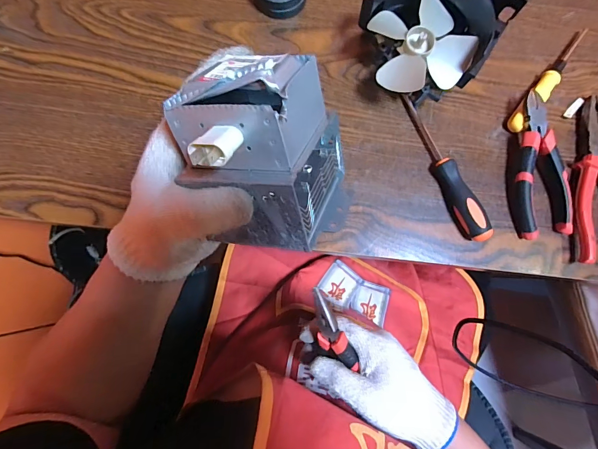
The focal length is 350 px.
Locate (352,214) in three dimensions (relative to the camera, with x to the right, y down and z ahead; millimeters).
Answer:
(60, -11, 385)

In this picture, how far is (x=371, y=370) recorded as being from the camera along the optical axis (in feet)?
1.116

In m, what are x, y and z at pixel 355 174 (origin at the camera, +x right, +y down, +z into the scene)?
(0.065, -0.056, 0.392)

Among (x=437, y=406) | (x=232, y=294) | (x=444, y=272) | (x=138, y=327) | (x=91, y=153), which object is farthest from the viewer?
(x=444, y=272)

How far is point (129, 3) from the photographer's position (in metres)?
0.410

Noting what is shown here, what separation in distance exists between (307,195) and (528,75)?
366mm

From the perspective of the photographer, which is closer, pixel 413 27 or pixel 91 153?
pixel 413 27

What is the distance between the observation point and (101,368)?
308mm

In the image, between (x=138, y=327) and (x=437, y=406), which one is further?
(x=437, y=406)

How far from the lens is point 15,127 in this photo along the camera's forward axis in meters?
0.396

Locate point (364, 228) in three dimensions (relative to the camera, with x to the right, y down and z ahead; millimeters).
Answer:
(73, 5, 383)

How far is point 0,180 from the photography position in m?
0.390

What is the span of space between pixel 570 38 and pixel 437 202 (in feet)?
0.883

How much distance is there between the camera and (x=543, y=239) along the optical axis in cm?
38.1

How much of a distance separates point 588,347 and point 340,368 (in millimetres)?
620

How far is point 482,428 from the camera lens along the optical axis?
0.586m

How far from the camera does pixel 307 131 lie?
0.711ft

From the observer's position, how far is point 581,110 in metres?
0.393

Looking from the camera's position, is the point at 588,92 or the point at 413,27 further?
the point at 588,92

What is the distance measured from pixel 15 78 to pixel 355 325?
446 mm

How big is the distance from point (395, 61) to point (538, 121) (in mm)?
173

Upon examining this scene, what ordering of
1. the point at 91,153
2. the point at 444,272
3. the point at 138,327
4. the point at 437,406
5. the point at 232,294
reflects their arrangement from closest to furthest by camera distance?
the point at 138,327 < the point at 437,406 < the point at 91,153 < the point at 232,294 < the point at 444,272

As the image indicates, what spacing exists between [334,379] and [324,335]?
0.044 m
